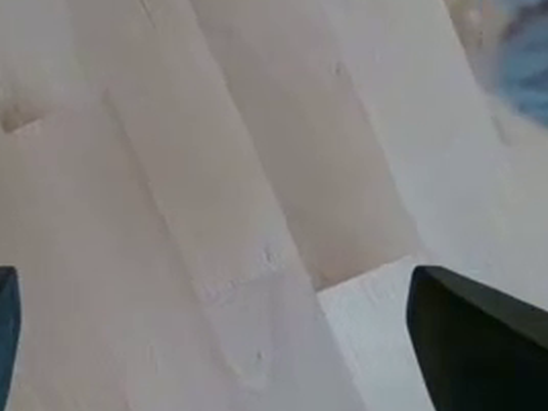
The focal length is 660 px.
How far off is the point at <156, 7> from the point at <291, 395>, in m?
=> 0.177 m
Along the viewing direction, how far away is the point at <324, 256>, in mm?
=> 292 mm
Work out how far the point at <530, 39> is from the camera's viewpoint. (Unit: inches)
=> 11.4 in
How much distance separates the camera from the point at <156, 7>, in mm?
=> 275 mm
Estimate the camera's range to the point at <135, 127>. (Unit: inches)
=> 11.0 in
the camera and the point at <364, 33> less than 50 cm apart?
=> Yep
